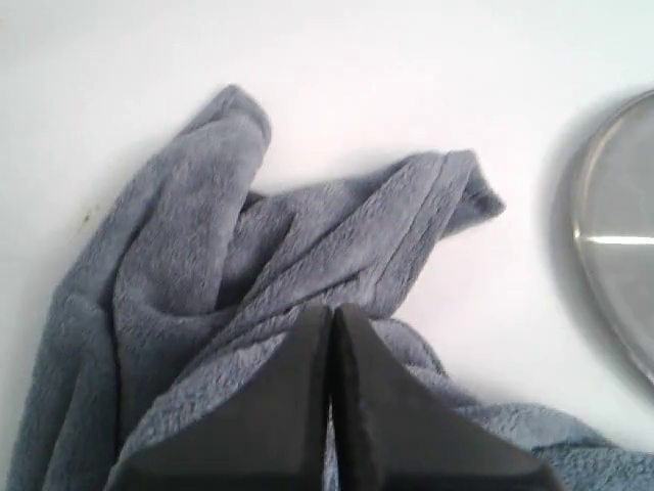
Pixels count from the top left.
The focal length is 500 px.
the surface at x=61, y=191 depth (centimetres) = 33
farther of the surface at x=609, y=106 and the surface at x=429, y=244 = surface at x=609, y=106
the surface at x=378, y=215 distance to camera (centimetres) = 30
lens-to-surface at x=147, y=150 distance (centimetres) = 35
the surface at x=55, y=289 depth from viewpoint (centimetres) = 29
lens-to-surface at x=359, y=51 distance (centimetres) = 40
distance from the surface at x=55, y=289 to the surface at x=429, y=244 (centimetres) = 22
